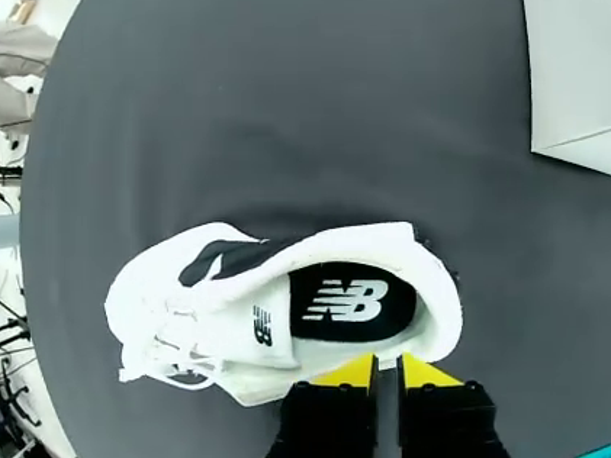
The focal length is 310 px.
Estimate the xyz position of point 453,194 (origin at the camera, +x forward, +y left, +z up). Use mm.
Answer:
(226, -119, 29)

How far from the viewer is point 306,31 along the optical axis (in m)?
0.24

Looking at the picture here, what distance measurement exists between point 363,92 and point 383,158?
6.1cm

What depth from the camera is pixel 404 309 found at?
0.19 m

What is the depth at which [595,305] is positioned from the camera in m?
0.20

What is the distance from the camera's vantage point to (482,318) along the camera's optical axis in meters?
0.23

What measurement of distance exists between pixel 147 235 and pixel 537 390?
429 mm

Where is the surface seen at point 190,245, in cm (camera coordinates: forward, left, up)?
(22.8, 9.1, -1.2)

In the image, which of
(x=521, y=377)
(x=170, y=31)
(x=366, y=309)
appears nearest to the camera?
(x=366, y=309)

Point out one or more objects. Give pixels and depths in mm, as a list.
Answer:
- shoe (282, 312): 164 mm
- dark table (266, 60): 247 mm

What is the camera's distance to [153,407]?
28.8 centimetres

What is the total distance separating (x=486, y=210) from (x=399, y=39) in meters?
0.17

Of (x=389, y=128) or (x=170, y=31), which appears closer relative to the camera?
(x=389, y=128)

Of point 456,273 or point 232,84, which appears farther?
point 232,84

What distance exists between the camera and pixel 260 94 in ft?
0.81

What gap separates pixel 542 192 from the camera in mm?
212

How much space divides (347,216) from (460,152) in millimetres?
109

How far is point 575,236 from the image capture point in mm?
207
